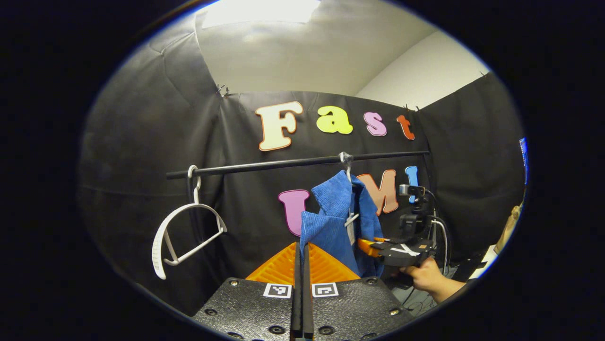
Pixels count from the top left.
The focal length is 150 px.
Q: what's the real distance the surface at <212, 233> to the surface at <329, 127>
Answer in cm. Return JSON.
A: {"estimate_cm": 83}
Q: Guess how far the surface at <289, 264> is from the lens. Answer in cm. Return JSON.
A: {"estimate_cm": 10}
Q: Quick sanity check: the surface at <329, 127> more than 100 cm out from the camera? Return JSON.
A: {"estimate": false}
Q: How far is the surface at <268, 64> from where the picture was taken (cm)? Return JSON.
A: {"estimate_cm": 134}
